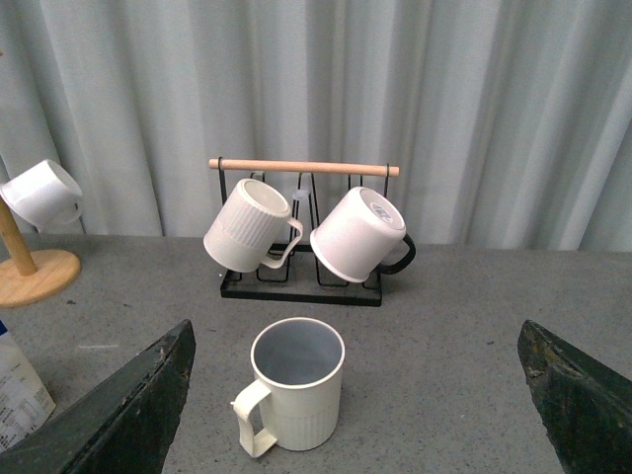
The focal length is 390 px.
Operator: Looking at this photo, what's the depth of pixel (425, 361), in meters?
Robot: It's 0.457 m away.
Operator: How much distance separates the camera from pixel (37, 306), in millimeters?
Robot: That's 531 mm.
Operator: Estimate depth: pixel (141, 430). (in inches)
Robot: Close to 2.9 in.
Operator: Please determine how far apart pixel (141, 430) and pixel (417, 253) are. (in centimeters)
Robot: I'd say 62.8 cm.
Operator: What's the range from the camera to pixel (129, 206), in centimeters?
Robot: 66.8 cm from the camera.
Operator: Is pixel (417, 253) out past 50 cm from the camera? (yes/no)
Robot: yes
